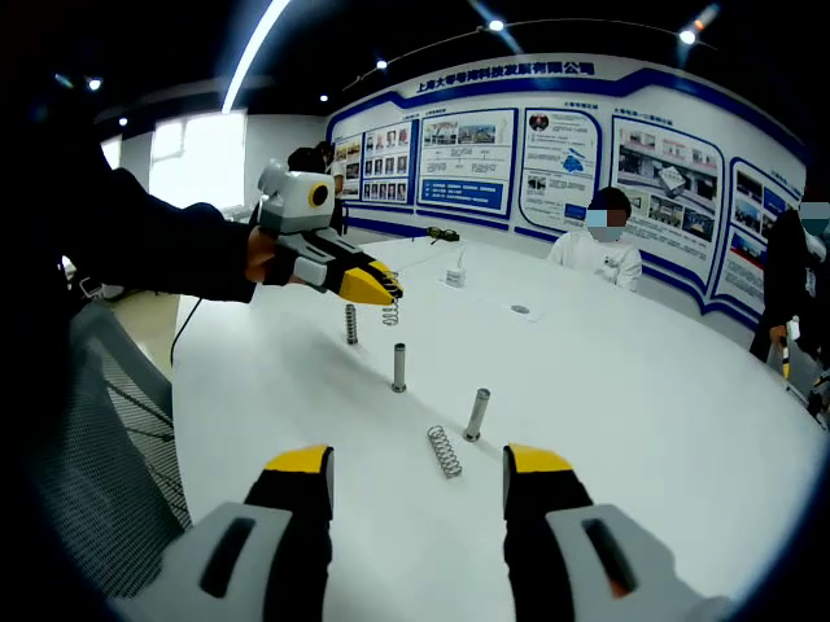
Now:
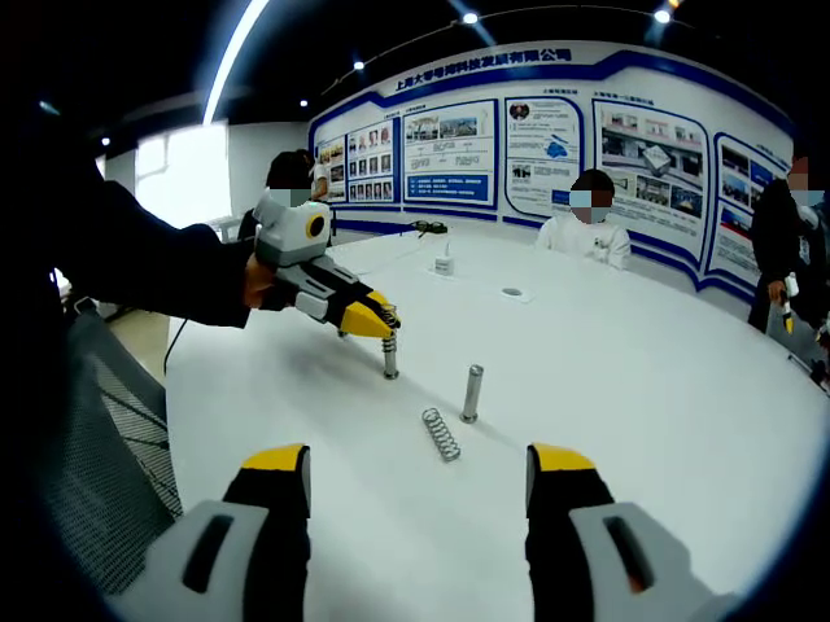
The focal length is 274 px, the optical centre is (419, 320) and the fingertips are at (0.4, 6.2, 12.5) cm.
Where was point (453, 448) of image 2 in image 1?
[455, 465]
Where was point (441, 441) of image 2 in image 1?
[444, 458]
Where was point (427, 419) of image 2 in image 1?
[432, 435]
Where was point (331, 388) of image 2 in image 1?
[338, 395]
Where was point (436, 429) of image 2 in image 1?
[440, 446]
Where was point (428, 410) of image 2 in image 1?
[434, 427]
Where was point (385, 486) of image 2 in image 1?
[389, 498]
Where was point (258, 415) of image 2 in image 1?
[265, 418]
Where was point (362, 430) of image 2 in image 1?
[368, 442]
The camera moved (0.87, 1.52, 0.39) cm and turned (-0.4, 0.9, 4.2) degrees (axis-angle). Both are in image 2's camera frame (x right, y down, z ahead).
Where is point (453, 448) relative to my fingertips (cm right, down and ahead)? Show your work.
Match in image 1: (455, 465)
Lens distortion: too large to triangulate
Depth ~ 19.6 cm
Right of the camera ~ 2.7 cm
Down from the camera ~ 10.0 cm
From the fingertips = (right, down, depth) - fingertips = (2.7, 10.0, 19.6) - (0.4, 6.2, 12.5) = (2.3, 3.8, 7.1) cm
Between the fingers? no
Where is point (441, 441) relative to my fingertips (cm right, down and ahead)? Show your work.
Match in image 1: (444, 458)
Lens distortion: too large to triangulate
Depth ~ 20.5 cm
Right of the camera ~ 1.8 cm
Down from the camera ~ 9.8 cm
From the fingertips = (right, down, depth) - fingertips = (1.8, 9.8, 20.5) - (0.4, 6.2, 12.5) = (1.4, 3.6, 8.0) cm
Between the fingers? no
